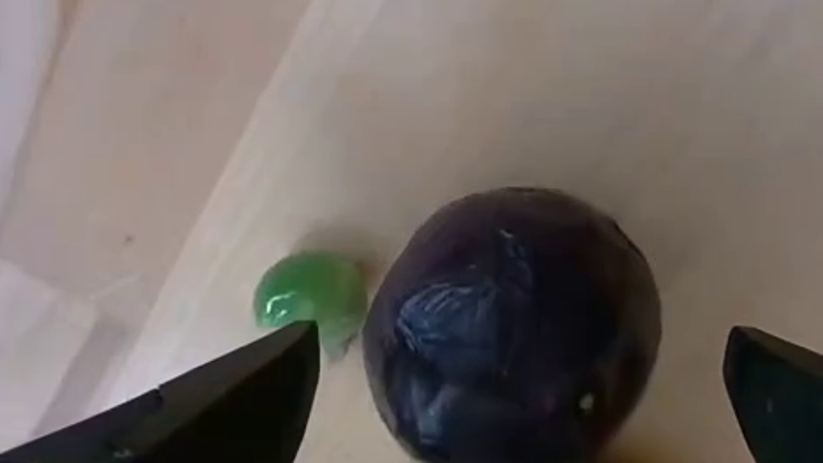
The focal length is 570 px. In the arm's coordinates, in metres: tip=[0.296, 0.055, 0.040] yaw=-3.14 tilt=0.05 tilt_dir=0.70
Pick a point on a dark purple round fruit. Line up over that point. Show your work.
Dark purple round fruit: pixel (512, 338)
Going straight down, the gripper lands at: (508, 355)
Offset right in the picture ≈ 0.001 m
Offset up in the picture ≈ 0.006 m
Picture right, in the arm's axes = (cos(yaw), sin(yaw)) = (cos(-3.14), sin(-3.14)) = (-1.000, -0.002)
Picture up, in the arm's axes = (-sin(yaw), cos(yaw)) = (0.002, -1.000)
Move = offset right · picture right + offset up · picture up = 0.001 · (-1.000, -0.002) + 0.006 · (0.002, -1.000) = (-0.001, -0.006) m
Target = tip + move = (0.296, 0.055) + (-0.001, -0.006) = (0.295, 0.049) m
Length of the move = √((-0.001)² + (-0.006)²) = 0.006 m
Lined up already (within 0.02 m)? 0.006 < 0.02, so yes
